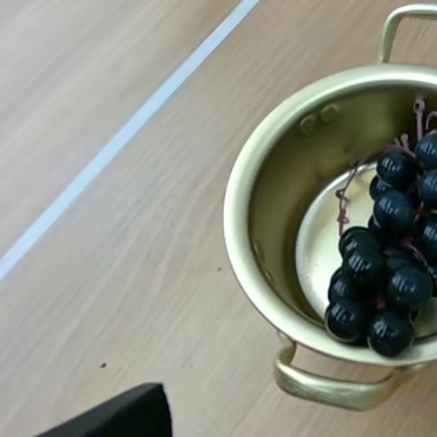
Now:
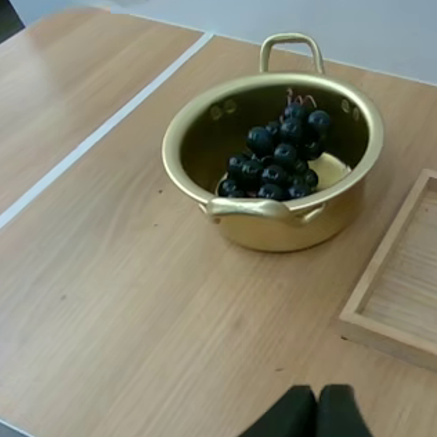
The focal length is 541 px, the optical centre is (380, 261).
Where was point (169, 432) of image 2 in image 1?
out of view
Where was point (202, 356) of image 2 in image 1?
out of view
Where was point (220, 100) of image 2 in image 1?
[316, 106]
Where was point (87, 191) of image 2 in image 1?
[140, 195]
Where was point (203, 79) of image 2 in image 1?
[300, 14]
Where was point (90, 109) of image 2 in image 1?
[151, 52]
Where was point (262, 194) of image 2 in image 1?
[358, 315]
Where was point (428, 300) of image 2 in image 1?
out of view
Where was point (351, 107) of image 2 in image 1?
out of view
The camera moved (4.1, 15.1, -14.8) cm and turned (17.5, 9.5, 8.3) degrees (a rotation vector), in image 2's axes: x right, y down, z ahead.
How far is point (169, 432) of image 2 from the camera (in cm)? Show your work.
In image 1: out of view, so can't triangulate
Depth by eye ≈ 33.7 cm
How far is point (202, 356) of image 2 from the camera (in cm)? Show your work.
In image 1: out of view, so can't triangulate
Depth by eye ≈ 37.1 cm
